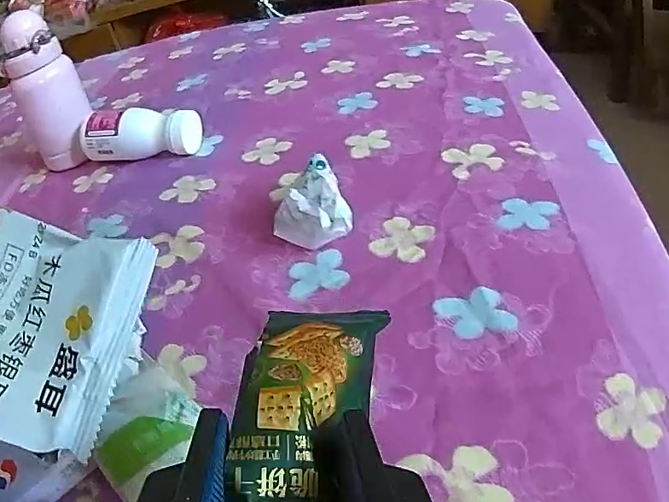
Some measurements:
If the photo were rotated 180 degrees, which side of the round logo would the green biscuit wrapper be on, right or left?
left
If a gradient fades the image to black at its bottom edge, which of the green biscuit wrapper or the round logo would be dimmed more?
the round logo
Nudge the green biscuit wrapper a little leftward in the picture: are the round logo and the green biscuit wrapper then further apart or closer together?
closer together
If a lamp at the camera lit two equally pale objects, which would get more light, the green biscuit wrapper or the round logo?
the green biscuit wrapper
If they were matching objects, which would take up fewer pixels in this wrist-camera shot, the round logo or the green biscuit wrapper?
the round logo
